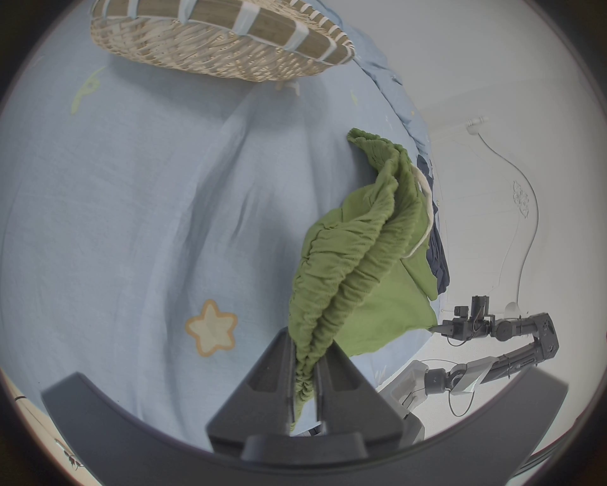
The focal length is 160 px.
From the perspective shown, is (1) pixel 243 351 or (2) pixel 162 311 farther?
(1) pixel 243 351

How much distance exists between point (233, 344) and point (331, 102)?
330mm

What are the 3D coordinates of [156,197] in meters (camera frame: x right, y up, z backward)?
(-0.091, 0.028, -0.078)

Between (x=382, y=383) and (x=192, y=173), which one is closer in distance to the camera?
(x=192, y=173)

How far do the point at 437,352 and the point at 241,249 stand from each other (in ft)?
2.716

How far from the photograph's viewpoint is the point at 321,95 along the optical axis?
0.194 meters

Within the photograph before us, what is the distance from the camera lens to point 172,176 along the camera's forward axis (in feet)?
0.277

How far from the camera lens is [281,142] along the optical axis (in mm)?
142

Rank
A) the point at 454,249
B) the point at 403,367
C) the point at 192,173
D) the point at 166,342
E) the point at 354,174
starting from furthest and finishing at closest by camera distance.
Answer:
the point at 454,249, the point at 403,367, the point at 354,174, the point at 192,173, the point at 166,342

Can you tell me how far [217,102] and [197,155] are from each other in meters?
0.058

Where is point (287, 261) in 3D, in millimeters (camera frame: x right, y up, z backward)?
(-13, -15, -137)

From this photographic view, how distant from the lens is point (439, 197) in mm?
868

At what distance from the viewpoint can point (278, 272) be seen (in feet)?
0.427

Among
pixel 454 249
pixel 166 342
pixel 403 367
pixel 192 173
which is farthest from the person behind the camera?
pixel 454 249

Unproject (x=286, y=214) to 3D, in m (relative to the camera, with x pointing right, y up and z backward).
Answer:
(-0.014, 0.025, -0.141)

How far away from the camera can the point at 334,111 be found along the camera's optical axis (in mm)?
210

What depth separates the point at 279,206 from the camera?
13.6 centimetres

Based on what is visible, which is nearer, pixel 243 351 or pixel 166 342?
pixel 166 342

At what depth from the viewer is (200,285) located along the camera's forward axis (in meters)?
0.093

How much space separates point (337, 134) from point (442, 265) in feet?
2.161

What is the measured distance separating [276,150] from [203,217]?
3.51 inches

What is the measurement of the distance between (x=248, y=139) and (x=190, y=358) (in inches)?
6.73

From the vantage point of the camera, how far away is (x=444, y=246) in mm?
790
